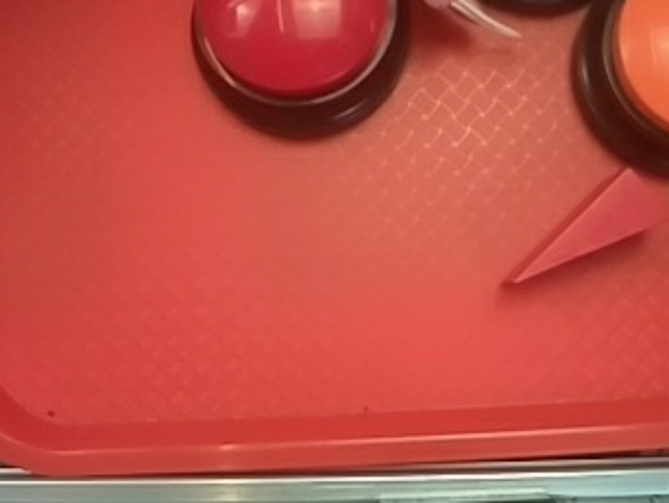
Checking: how far is the red button seen at (297, 3) from my camera right now? No need to be exact. Answer: 269 mm
Which is farther from the spot the photo was taken from, the point at (118, 297) or the small red wedge block seen at (589, 236)? Answer: the point at (118, 297)
what's the real distance the red tray seen at (179, 340) to the small red wedge block seen at (589, 236)
No need to be exact. Answer: 168 mm
What distance separates the red button seen at (297, 3) from the point at (452, 456)? No need to be exact. Answer: 181 mm
How far from the camera would you say the red tray seen at (179, 340) is? No need to be exact. Answer: 300 mm
From this vantage point, how far off is the point at (149, 123)? No need to be exact. Answer: 310 mm
